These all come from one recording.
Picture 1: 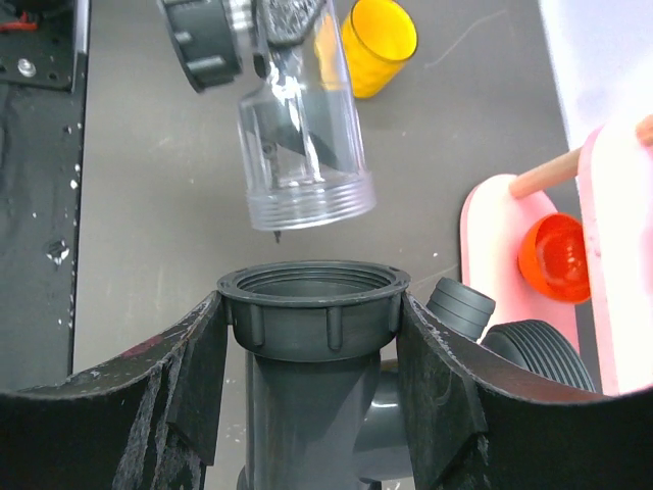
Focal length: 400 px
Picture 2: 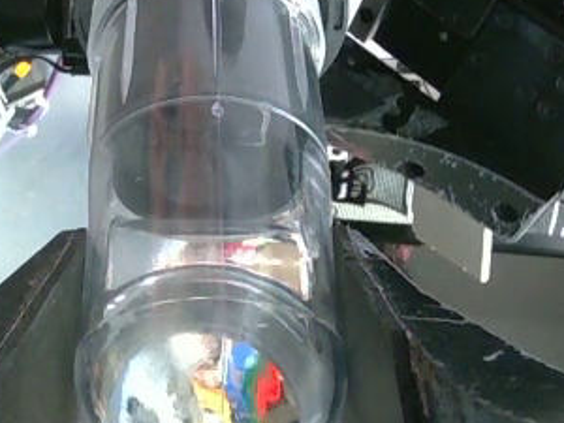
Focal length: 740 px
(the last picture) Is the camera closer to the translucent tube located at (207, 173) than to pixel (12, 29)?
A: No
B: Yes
B
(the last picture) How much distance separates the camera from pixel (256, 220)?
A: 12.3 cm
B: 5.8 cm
A
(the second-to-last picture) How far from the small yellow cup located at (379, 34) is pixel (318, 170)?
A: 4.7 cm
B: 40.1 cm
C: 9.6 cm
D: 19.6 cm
B
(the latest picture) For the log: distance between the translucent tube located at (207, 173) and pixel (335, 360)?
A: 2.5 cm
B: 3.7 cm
B
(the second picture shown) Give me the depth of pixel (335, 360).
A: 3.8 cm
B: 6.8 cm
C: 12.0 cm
C
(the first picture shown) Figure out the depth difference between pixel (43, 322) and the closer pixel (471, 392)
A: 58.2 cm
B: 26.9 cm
B
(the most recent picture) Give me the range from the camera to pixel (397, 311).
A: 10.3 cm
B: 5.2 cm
A
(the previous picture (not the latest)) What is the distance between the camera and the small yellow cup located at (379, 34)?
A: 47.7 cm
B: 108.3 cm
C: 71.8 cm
A
